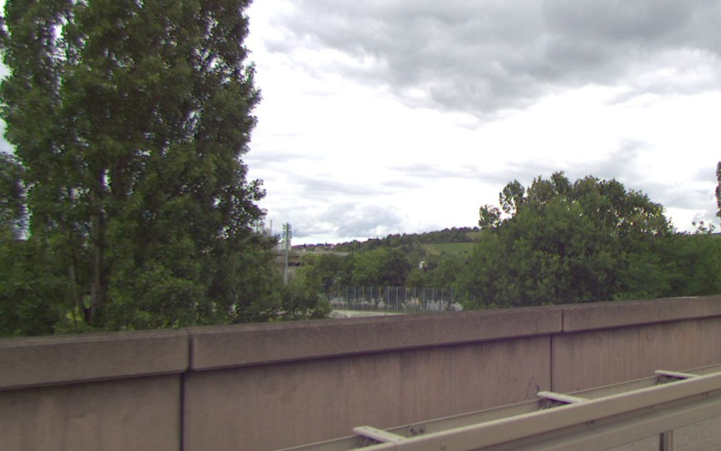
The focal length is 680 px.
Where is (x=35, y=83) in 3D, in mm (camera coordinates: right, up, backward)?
(-6581, 2792, -15432)

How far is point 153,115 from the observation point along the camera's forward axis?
14.9m

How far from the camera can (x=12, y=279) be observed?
13.7 metres

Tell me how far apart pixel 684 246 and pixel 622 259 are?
553 cm

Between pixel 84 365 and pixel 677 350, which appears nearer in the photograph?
pixel 677 350

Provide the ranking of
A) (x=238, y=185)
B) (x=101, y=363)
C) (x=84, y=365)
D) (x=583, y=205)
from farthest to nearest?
(x=583, y=205), (x=238, y=185), (x=84, y=365), (x=101, y=363)

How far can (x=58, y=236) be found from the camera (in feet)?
46.0

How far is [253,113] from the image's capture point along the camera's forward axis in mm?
16006

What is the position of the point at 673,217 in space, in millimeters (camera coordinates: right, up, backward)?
(23378, 642, -48252)

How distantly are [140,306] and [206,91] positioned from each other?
5.11m

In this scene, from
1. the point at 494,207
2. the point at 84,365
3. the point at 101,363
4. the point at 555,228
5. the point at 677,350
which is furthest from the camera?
the point at 494,207

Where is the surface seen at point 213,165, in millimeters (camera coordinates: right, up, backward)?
(-2892, 1145, -14487)

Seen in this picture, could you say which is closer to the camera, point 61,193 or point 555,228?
point 61,193

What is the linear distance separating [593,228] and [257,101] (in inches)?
1181

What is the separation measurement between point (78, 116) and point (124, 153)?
3.28 feet

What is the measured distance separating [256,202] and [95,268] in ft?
11.7

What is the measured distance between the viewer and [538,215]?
4255 centimetres

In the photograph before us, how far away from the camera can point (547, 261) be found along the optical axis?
133 feet

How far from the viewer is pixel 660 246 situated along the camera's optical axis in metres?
47.6

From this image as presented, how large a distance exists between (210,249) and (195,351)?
2.50 metres

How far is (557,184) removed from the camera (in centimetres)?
5029

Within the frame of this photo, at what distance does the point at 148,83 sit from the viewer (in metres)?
13.9
